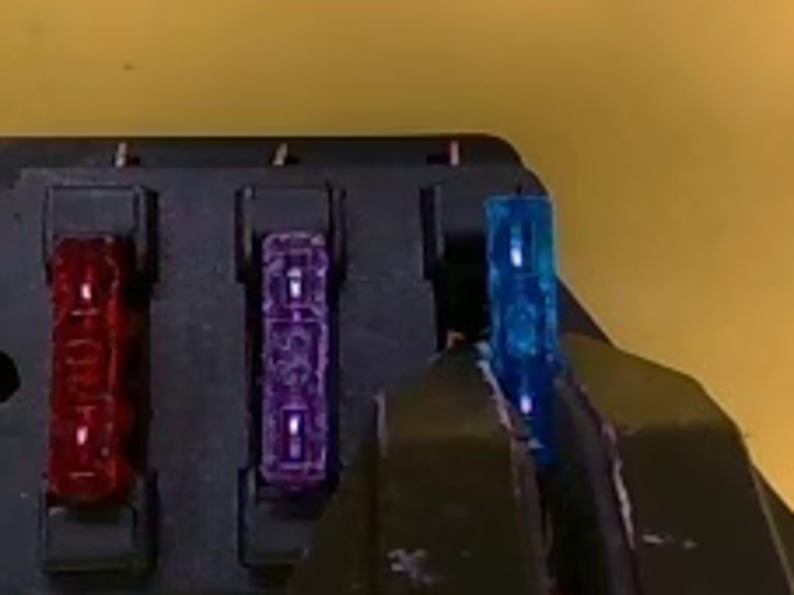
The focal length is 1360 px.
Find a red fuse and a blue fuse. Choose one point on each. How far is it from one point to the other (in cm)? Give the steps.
Red fuse: pixel (92, 267), depth ≈ 10.2 cm
Blue fuse: pixel (519, 218), depth ≈ 10.7 cm
Gap across the image ≈ 3.3 cm
Depth gap = 10.7 - 10.2 = 0.5 cm
Distance = √(gap across the image² + depth gap²) = √(3.3² + 0.5²) = 3.3 cm
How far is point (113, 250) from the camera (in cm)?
10.3
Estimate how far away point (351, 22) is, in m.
0.14
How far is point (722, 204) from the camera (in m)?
0.14
